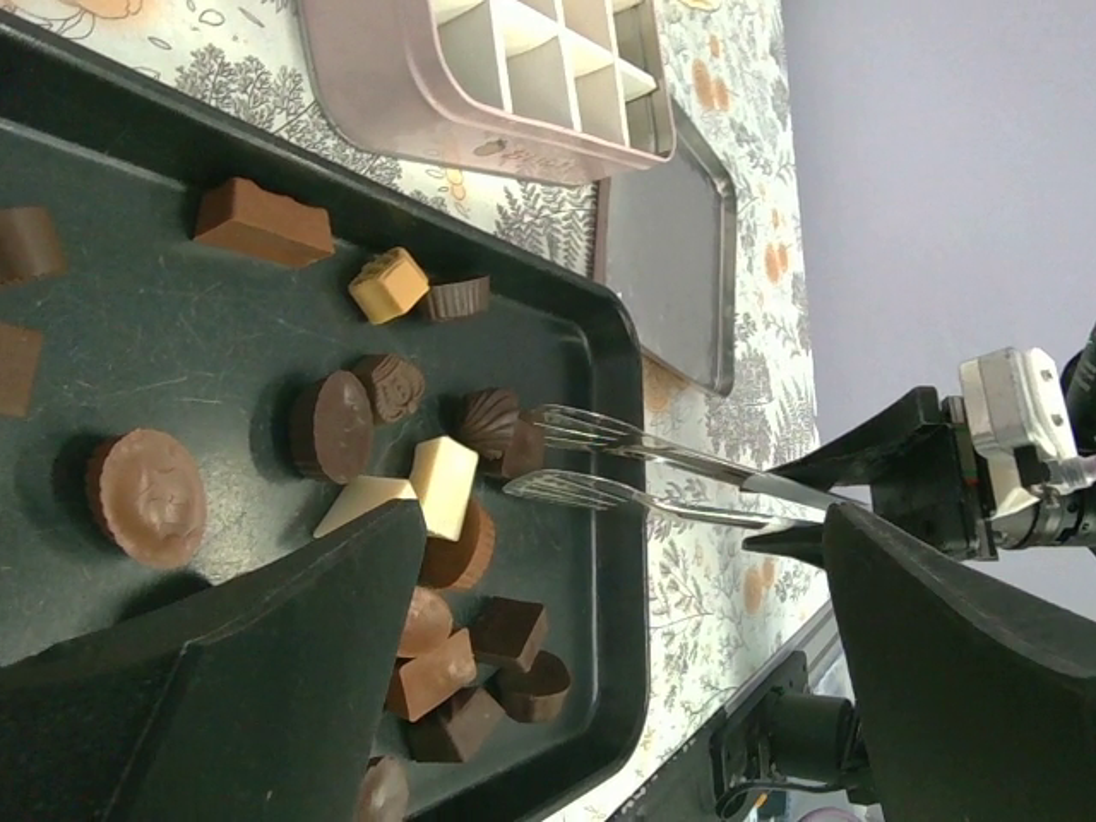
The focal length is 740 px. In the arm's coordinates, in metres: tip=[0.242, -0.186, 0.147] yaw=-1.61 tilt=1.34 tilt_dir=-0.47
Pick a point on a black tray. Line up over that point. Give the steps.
Black tray: at (194, 333)
Where the gripper would land: (217, 530)
Gap right in the image ≈ -0.014 m
Gap up in the image ≈ 0.057 m
Image right, in the arm's axes = (cos(yaw), sin(yaw)) = (cos(-1.61), sin(-1.61)) = (-0.039, -0.999)
Image up, in the arm's axes = (-sin(yaw), cos(yaw)) = (0.999, -0.039)
Move = gap right · image right + gap up · image up = -0.014 · (-0.039, -0.999) + 0.057 · (0.999, -0.039) = (0.057, 0.012) m
New position = tip + move = (0.242, -0.186) + (0.057, 0.012) = (0.299, -0.174) m
Length of the move = √(0.057² + 0.012²) = 0.058 m
Lined up before moving (within 0.02 m)? 0.058 ≥ 0.02, so no
